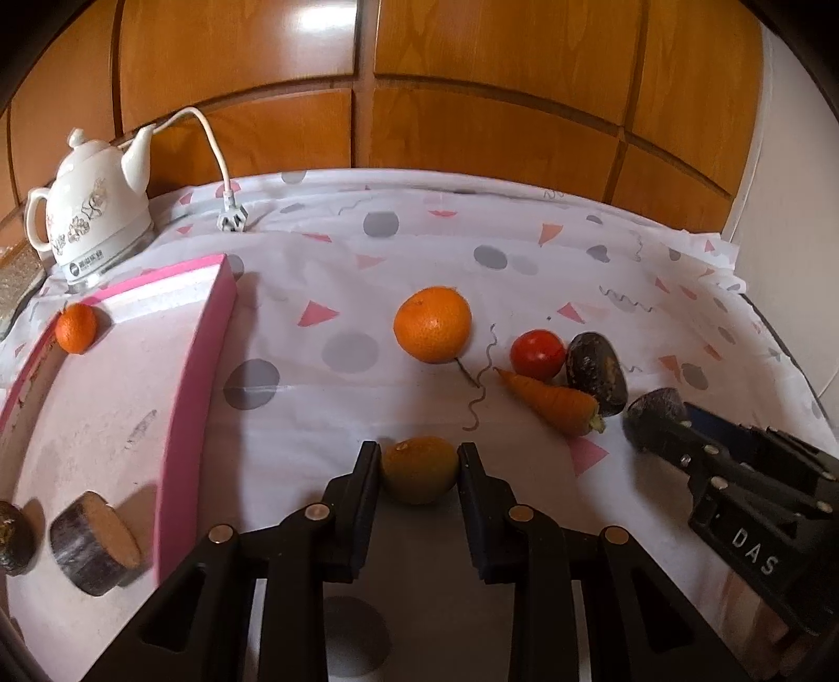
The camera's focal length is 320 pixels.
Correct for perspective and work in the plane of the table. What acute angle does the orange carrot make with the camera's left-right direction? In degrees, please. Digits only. 50
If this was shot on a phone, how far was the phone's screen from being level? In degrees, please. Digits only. 49
